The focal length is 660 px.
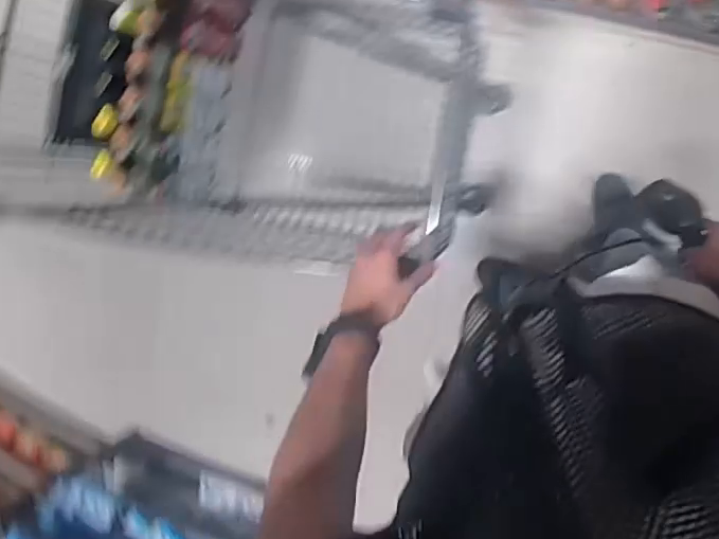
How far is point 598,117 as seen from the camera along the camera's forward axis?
1.431 metres

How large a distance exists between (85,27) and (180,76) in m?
0.187

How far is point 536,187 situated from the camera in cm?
153.3

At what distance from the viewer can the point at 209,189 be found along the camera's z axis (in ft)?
3.946

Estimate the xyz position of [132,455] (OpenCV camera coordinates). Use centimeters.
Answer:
(-66.8, 54.7, 174.4)

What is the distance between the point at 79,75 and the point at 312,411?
0.724 meters

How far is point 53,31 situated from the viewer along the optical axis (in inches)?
36.49

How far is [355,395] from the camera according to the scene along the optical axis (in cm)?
60.4

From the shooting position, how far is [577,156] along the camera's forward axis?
1.484 metres

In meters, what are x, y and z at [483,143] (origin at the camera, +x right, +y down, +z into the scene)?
(0.299, -0.302, 1.529)

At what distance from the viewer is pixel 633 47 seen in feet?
4.281

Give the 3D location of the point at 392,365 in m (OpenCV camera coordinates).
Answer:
(0.070, 0.226, 1.545)

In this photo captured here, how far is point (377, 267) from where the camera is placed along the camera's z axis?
746 millimetres

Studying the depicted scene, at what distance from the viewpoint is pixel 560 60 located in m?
1.367

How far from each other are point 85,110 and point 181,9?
0.233 m
